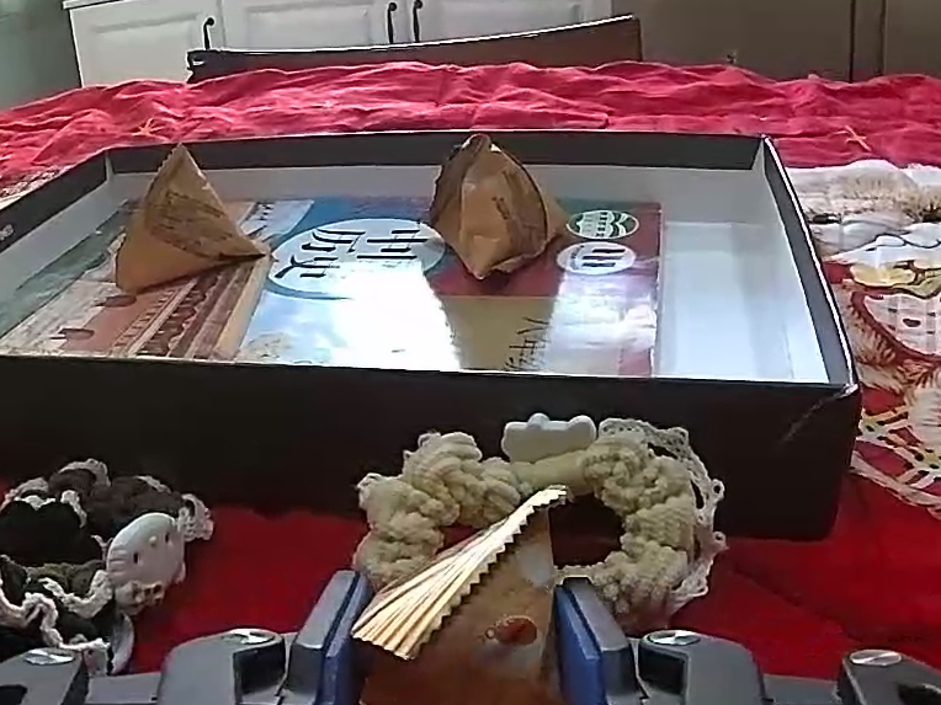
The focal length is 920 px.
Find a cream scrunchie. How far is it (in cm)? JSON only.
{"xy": [643, 469], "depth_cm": 18.7}
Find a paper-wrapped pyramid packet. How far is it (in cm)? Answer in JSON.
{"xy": [458, 641], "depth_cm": 12.7}
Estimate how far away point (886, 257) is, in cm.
34.2
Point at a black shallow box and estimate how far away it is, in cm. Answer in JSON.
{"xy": [35, 425], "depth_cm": 23.6}
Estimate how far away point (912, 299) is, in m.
0.303
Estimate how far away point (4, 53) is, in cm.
201.7
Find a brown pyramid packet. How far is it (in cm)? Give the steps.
Pixel: (185, 230)
Edge pixels: (117, 284), (219, 201)
Size in the image = √((219 - 117)² + (284 - 201)²) = 132 px
Actual size ≈ 5.2 cm
Depth = focal length × actual size / size in the image = 920 × 5.2 / 132 = 36.2 cm
